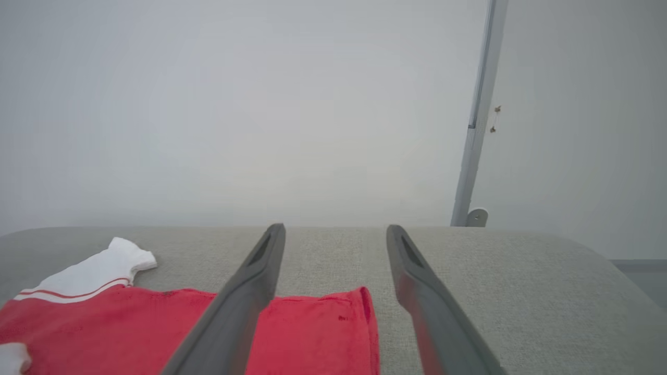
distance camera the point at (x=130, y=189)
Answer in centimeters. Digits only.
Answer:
57.5
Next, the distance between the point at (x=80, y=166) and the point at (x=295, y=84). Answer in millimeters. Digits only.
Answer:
537
